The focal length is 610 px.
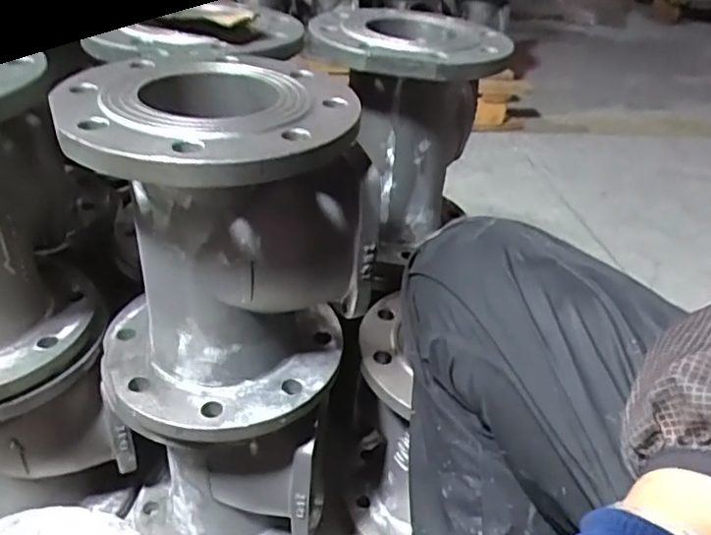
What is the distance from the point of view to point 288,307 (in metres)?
0.496

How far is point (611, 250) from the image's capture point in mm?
1298

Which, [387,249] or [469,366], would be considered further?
[387,249]

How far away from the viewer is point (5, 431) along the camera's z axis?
57.4 centimetres

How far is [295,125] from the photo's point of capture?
39.6 centimetres

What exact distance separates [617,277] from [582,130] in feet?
5.482

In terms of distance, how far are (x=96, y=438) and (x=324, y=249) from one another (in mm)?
343

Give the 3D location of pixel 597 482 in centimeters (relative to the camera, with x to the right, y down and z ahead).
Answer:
(14.3, 12.7, 36.3)

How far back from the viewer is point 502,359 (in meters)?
0.398

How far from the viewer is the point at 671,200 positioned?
1550 mm

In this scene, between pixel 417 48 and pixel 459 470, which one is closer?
pixel 459 470

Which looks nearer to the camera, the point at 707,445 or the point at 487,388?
the point at 707,445

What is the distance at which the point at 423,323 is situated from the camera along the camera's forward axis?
43.6 cm

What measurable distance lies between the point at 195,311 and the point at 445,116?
1.166 ft

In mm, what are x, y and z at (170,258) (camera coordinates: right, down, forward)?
(-136, -7, 451)

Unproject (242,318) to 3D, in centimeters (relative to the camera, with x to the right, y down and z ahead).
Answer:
(-9.0, 4.0, 48.7)

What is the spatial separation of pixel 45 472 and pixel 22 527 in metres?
0.206

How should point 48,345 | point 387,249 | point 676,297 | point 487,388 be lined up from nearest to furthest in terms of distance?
point 487,388 < point 48,345 < point 387,249 < point 676,297

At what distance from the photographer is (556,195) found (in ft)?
5.059

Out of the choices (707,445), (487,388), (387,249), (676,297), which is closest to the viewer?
(707,445)

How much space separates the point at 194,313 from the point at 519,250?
0.249 meters

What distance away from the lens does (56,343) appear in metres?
0.546

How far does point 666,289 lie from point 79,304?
1.130 m
